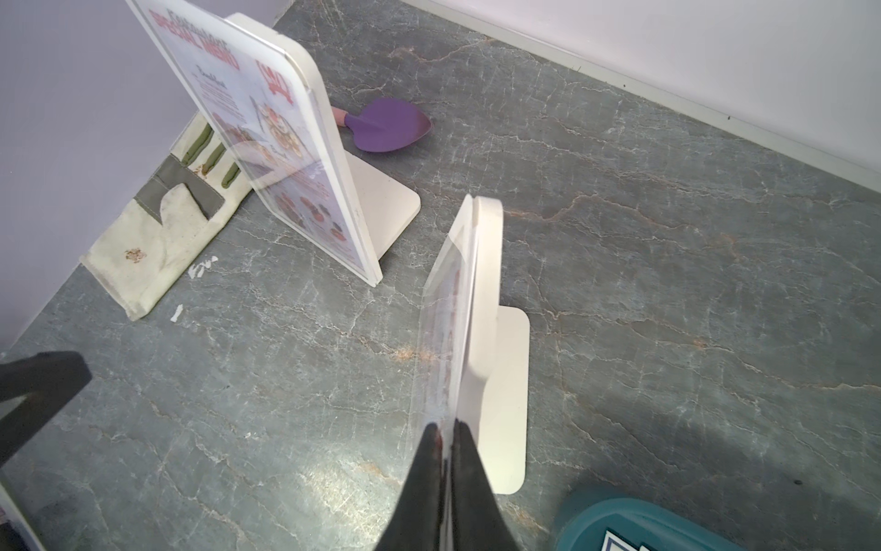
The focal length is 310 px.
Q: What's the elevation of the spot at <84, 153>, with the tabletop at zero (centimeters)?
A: 4.0 centimetres.
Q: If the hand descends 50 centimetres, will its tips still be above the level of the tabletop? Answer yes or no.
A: No.
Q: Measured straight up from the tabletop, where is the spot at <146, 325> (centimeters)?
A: 0.0 centimetres.
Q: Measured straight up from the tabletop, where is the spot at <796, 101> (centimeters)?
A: 4.0 centimetres.
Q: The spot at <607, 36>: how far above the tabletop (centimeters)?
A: 3.6 centimetres.
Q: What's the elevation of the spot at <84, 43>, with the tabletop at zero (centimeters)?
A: 9.6 centimetres.
